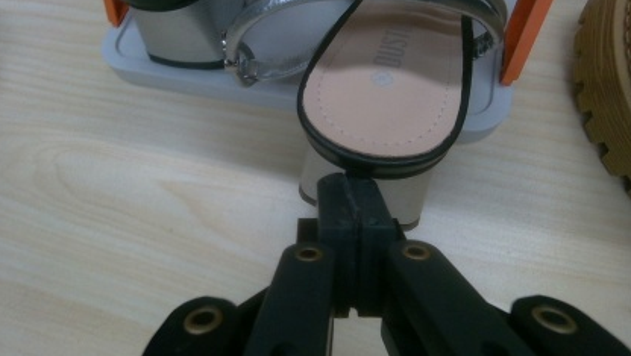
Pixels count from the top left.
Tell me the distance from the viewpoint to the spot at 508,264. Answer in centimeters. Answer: 15.0 centimetres
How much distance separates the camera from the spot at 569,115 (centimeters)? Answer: 17.2 centimetres
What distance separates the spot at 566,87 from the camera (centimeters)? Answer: 17.8 centimetres
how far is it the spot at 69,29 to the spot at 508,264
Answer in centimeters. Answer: 30.2 centimetres
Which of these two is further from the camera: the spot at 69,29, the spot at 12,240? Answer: the spot at 69,29
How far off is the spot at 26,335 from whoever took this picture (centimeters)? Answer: 15.7 centimetres
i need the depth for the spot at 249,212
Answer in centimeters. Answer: 16.9 centimetres
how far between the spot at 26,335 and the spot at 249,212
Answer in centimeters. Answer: 12.1 centimetres
